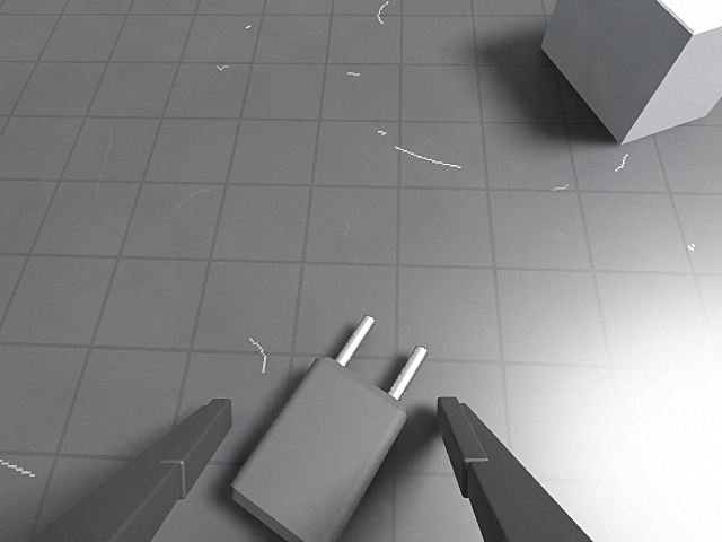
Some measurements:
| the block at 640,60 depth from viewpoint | 167 mm |
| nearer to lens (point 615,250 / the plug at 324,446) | the plug at 324,446 |
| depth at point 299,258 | 172 mm |
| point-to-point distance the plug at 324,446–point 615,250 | 121 mm |
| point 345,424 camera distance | 132 mm |
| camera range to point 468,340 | 156 mm |
